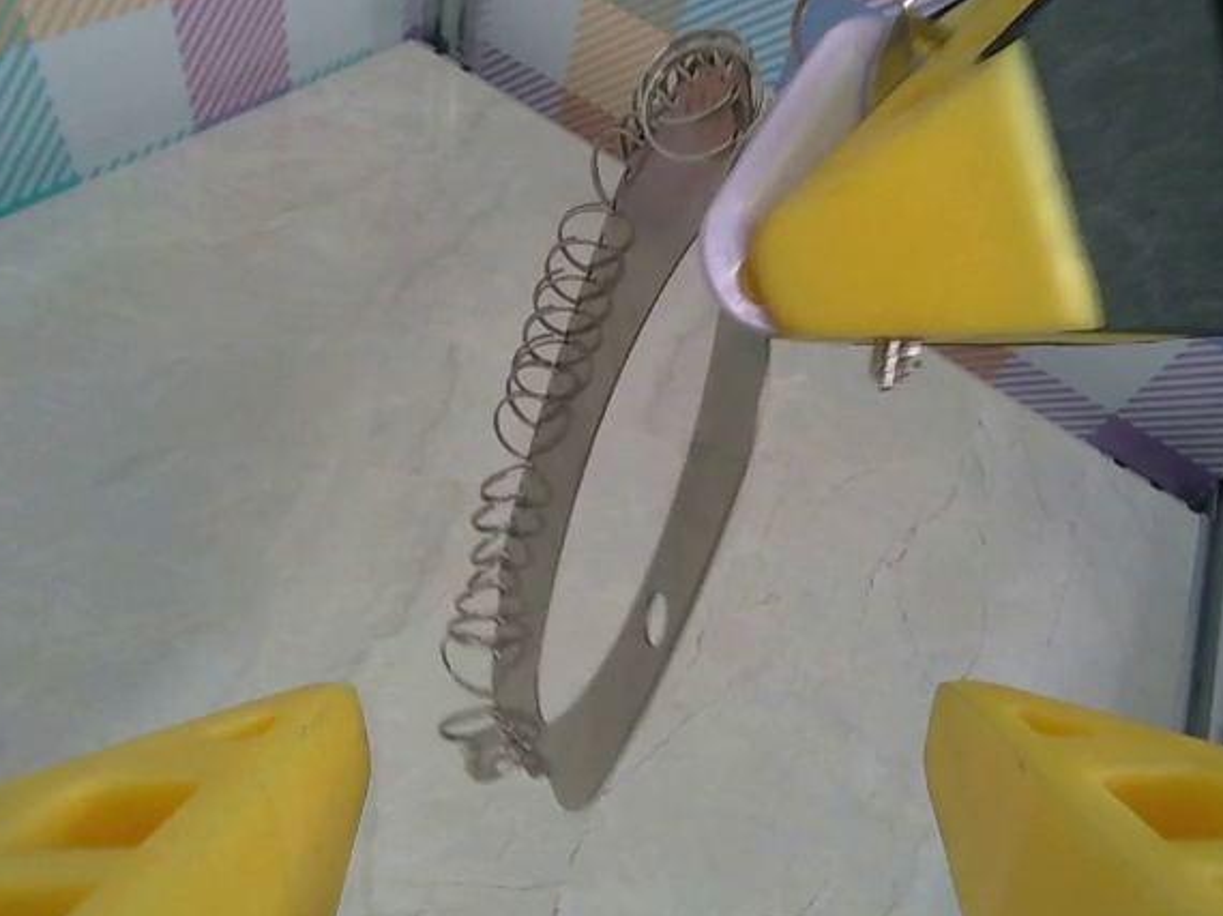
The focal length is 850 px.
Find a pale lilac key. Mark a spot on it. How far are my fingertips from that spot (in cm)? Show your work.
Where the fingertips would meet: at (647, 729), depth: about 9.3 cm
Pale lilac key: at (732, 194), depth: about 11.2 cm
Forward = object depth - fingertip depth = 11.2 - 9.3 = 1.9 cm
Right of the fingertips: about 1.2 cm
Down from the fingertips: about -6.4 cm
Straight-line distance = sqrt(forward^2 + right^2 + down^2) = sqrt(1.9^2 + 1.2^2 + (-6.4)^2) = 6.8 cm
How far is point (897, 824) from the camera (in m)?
0.390
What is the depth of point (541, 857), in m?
0.345
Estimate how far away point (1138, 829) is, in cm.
6.1
